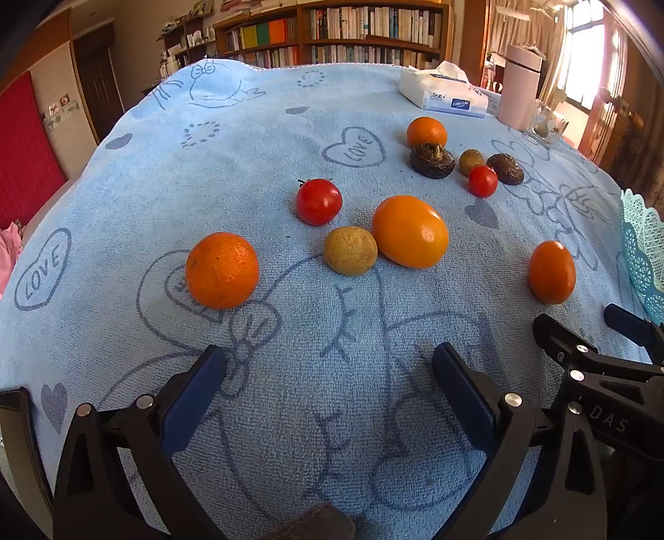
the tan round fruit at (351, 250) broader than 10 mm

yes

Depth estimate for the large glossy orange fruit at (410, 231), please.

about 122 mm

Not the length, the width: how wide is the red tomato at (318, 202)?

about 28 mm

How far away from the viewer does the dimpled mandarin at (221, 270) sit?

about 105 mm

In terms of depth, which comes first from the camera: the tan round fruit at (351, 250) or the blue towel at (165, 199)?

the tan round fruit

